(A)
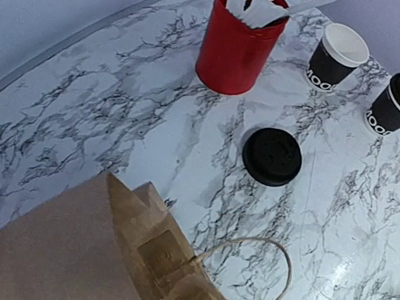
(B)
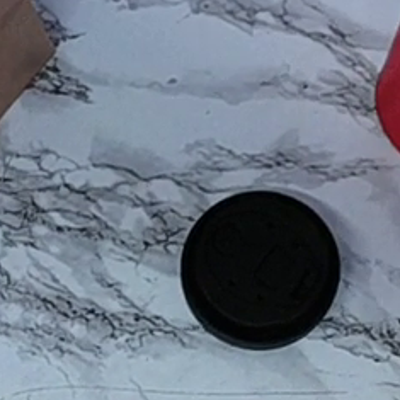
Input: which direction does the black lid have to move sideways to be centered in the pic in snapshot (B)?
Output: left
